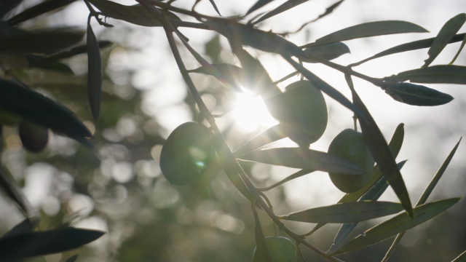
the spot at [7, 105] z distance from camera - 104 millimetres
the dark olive @ [186, 153] depth value - 164 millimetres
more distant of the spot at [405, 223] / the narrow green leaf @ [381, 151] - The spot at [405, 223]
nearest pick (the green olive @ [301, 112], the spot at [238, 49]) - The spot at [238, 49]
measured depth of the spot at [50, 42] - 116 millimetres
